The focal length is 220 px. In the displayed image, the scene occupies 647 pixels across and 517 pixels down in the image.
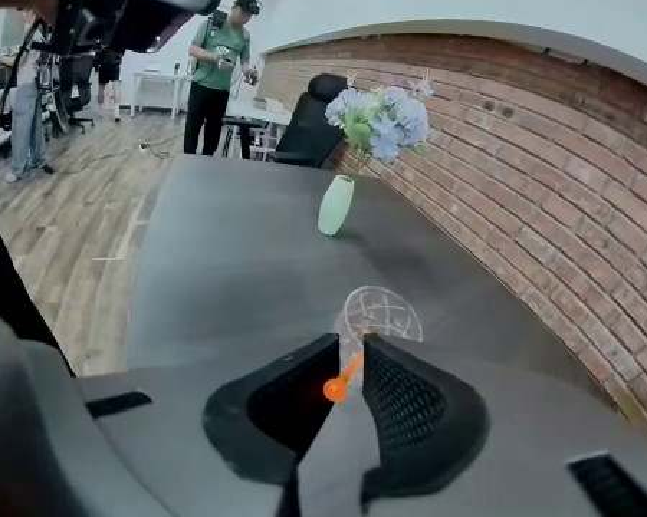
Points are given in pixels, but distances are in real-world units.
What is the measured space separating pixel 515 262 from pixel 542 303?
0.143 m

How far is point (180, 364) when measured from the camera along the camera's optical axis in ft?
0.678

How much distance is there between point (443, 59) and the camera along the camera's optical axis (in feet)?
1.756

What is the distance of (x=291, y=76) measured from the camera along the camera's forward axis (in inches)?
72.21

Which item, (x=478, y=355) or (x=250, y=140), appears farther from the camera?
(x=250, y=140)

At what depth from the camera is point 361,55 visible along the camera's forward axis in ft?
2.989

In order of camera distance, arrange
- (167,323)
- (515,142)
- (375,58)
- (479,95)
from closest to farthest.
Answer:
(167,323) → (515,142) → (479,95) → (375,58)

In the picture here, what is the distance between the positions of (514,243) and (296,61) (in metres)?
2.497

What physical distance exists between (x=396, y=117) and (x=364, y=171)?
0.824m

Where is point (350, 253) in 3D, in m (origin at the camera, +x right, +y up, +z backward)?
(0.053, 0.010, -0.436)

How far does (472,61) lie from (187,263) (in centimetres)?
97.8

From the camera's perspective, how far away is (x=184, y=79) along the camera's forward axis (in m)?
2.722

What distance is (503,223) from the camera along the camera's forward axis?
0.498 m

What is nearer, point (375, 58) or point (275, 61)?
point (375, 58)

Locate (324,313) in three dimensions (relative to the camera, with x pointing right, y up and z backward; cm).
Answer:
(0.0, -7.9, -31.2)

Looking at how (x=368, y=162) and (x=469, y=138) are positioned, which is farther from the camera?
(x=368, y=162)

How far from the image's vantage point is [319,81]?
3.411 feet

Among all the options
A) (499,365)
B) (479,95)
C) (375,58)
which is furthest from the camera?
(375,58)

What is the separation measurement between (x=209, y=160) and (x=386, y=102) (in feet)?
1.752

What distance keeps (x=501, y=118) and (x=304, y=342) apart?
77.3 cm

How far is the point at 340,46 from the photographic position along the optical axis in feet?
3.529

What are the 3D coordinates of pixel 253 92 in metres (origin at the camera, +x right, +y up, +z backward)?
(-1.306, 2.798, -3.088)

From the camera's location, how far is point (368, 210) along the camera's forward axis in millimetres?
620
